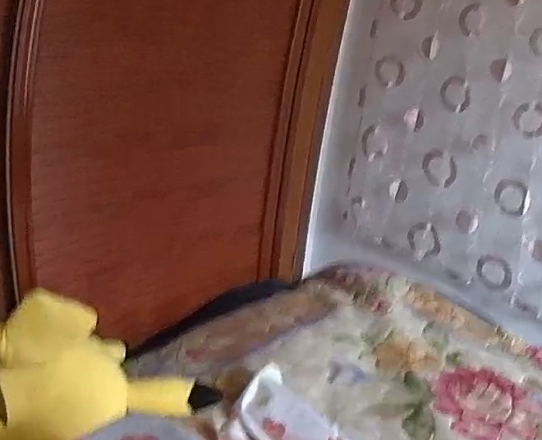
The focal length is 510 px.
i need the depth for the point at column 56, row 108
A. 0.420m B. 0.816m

B. 0.816m

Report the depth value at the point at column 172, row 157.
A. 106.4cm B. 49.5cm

A. 106.4cm

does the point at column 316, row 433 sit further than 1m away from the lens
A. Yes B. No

B. No

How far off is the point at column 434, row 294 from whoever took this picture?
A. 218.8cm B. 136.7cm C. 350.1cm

B. 136.7cm

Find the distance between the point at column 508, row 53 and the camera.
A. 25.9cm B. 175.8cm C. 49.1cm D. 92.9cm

B. 175.8cm

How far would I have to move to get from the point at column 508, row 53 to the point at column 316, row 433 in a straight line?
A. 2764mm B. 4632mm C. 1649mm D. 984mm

C. 1649mm

